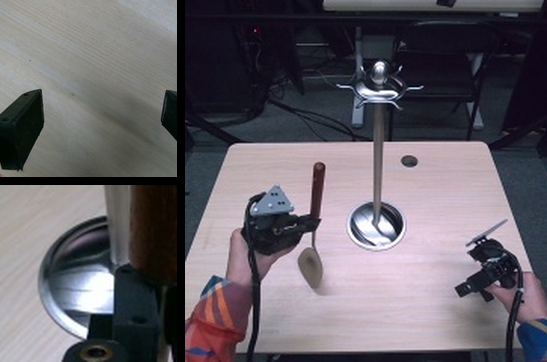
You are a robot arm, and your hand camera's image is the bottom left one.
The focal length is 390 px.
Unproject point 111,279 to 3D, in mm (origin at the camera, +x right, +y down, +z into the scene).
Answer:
(21, 6, 341)

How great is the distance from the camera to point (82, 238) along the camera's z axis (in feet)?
1.224

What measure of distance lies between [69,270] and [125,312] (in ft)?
0.888

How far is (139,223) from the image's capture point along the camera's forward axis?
8.7cm

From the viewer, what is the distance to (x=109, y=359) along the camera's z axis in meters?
0.072

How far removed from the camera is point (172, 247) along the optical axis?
0.283 ft

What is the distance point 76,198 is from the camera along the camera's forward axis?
0.422 metres

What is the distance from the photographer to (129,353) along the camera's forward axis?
79 millimetres

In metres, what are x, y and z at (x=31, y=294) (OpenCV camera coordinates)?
(-0.048, 0.018, 0.348)

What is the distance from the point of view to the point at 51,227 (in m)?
0.398

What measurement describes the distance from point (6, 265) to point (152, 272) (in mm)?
294

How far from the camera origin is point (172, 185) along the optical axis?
0.077 metres

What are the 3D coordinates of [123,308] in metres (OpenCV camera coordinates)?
(0.008, 0.008, 0.084)

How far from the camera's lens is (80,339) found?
315 millimetres

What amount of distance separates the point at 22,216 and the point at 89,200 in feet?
0.232
